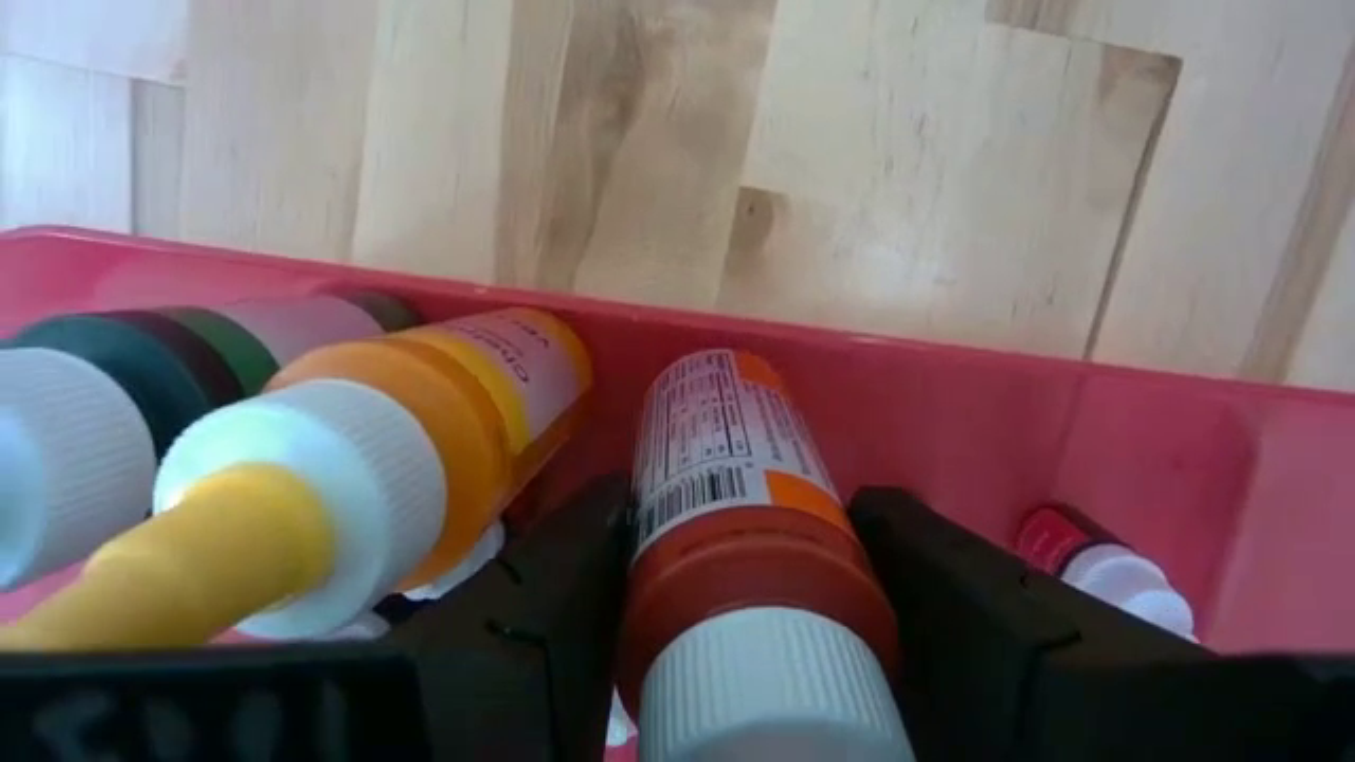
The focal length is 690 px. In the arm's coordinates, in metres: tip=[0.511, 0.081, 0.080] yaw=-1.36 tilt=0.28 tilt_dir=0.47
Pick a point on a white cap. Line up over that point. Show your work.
White cap: at (765, 684)
Spot straight below the gripper: (746, 507)
Offset right in the image ≈ 0.001 m
Offset up in the image ≈ -0.004 m
Image right, in the arm's axes = (cos(yaw), sin(yaw)) = (cos(-1.36), sin(-1.36)) = (0.209, -0.978)
Image up, in the arm's axes = (-sin(yaw), cos(yaw)) = (0.978, 0.209)
Move = offset right × image right + offset up × image up = 0.001 × (0.209, -0.978) + (-0.004) × (0.978, 0.209) = (-0.004, -0.002) m
Target = tip + move = (0.511, 0.081) + (-0.004, -0.002) = (0.507, 0.079) m
Distance to move = √((-0.004)² + (-0.002)²) = 0.004 m
Already lined up (within 0.02 m)? 0.004 < 0.02, so yes
